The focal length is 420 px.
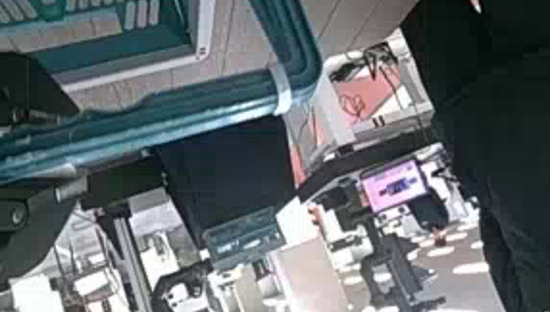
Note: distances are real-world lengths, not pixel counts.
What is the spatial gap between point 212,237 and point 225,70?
1.78 m

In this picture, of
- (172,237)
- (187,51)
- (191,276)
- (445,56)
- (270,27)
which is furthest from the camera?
(172,237)

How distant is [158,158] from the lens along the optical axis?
2.77 m

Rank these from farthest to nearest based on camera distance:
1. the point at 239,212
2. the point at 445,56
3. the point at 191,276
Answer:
the point at 191,276 → the point at 239,212 → the point at 445,56

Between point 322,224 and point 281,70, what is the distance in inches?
234.79

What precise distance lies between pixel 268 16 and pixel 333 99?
1.92 m

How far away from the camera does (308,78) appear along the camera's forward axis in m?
0.14

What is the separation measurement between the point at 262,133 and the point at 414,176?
0.84 meters

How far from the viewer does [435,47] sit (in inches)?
40.10

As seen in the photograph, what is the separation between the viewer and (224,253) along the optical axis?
236.1 centimetres

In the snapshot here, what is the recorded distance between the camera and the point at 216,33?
57.3 centimetres

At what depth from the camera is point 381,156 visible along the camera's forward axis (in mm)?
1973

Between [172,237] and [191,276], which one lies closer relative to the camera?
[191,276]

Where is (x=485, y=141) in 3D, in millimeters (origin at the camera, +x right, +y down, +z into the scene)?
(446, -30, 905)

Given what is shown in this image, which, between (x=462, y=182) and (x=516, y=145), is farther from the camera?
(x=462, y=182)

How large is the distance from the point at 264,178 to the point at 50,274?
4.37m

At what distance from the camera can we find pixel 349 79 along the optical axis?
93.16 inches

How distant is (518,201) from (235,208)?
1.70 meters

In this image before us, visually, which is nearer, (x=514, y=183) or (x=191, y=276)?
(x=514, y=183)

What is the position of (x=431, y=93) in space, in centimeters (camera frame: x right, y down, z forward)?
(38.9, -15.6, 106.0)

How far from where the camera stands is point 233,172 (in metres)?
2.33

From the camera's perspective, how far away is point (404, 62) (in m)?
2.65

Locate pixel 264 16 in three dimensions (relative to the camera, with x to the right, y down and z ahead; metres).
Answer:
(-0.004, -0.051, 0.154)
